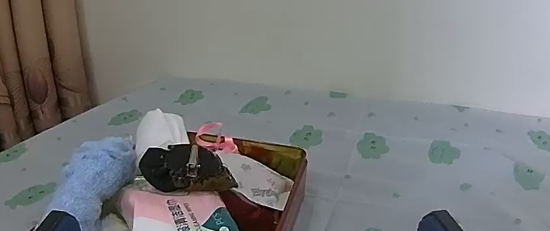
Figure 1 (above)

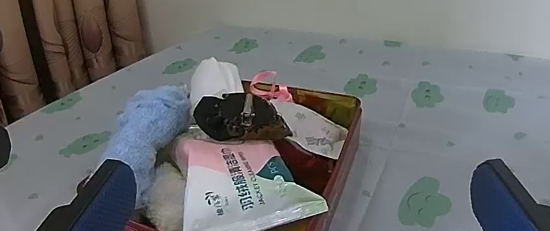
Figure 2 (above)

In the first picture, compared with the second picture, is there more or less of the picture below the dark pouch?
less
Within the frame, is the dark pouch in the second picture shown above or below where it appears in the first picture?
above
